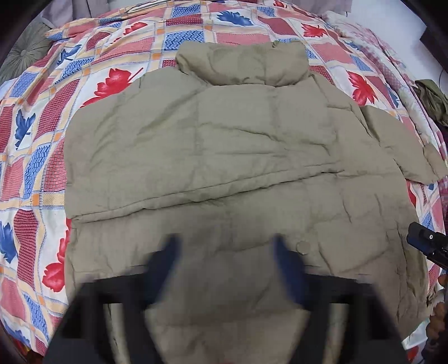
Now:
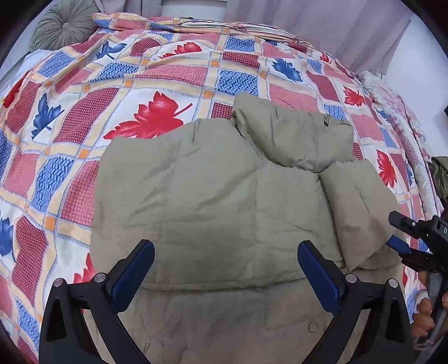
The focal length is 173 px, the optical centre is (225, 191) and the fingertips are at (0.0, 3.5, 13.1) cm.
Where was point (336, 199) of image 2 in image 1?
[292, 101]
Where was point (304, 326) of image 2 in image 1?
[290, 247]
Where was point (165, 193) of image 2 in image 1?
[113, 132]
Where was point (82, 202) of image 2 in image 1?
[59, 172]
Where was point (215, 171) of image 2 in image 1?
[155, 102]
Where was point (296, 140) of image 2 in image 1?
[238, 63]
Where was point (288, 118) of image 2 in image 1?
[229, 49]
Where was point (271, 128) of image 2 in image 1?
[209, 59]
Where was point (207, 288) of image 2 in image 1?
[159, 205]
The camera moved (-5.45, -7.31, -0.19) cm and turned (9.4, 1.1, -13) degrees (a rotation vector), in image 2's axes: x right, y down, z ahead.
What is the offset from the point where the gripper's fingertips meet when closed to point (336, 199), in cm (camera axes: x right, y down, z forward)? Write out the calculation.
Match in image 1: (292, 101)
Lens distortion: too large to triangulate
Estimated depth ~ 21.0 cm
Right of the camera ~ 15.9 cm
Down from the camera ~ 1.1 cm
From the fingertips = (right, down, depth) - fingertips = (15.9, 1.1, 21.0) - (0.0, 3.5, 13.1) = (15.9, -2.4, 7.9) cm
Between the fingers? no
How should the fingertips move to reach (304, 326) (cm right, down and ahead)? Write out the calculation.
Match in image 1: (290, 247)
Lens distortion: too large to triangulate
Estimated depth ~ 14.5 cm
Right of the camera ~ 9.6 cm
Down from the camera ~ 16.4 cm
From the fingertips = (right, down, depth) - fingertips = (9.6, 16.4, 14.5) - (0.0, 3.5, 13.1) = (9.6, 12.9, 1.4) cm
Between the fingers? no
